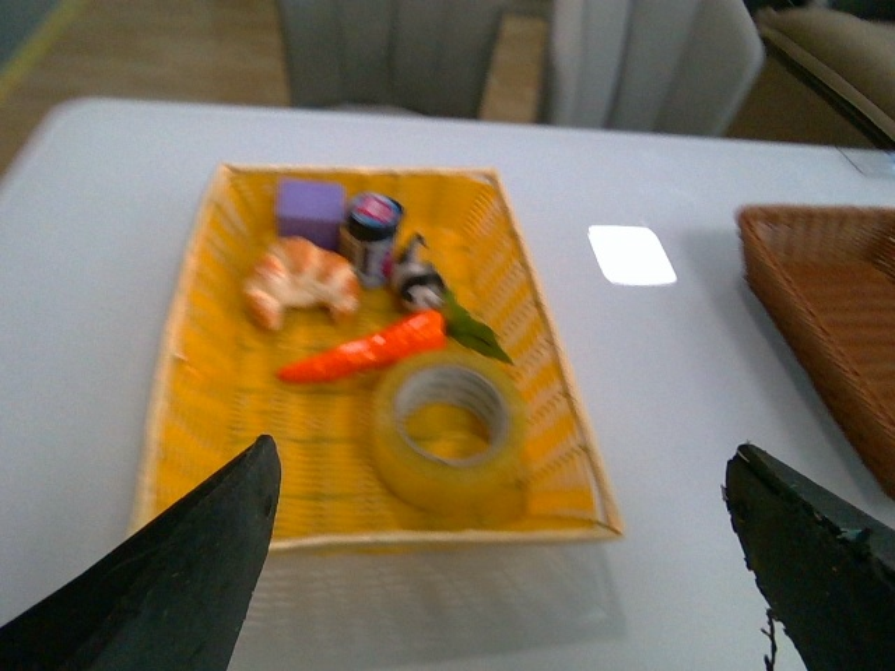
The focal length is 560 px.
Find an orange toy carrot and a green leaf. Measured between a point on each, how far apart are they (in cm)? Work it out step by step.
Orange toy carrot: at (421, 332), depth ≈ 45.3 cm
Green leaf: at (473, 334), depth ≈ 46.7 cm
Difference across the image ≈ 4.3 cm
Depth difference = 46.7 - 45.3 = 1.4 cm
Straight-line distance = √(difference across the image² + depth difference²) = √(4.3² + 1.4²) = 4.5 cm
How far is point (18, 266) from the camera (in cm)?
50.7
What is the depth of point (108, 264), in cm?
51.8
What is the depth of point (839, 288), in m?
0.613
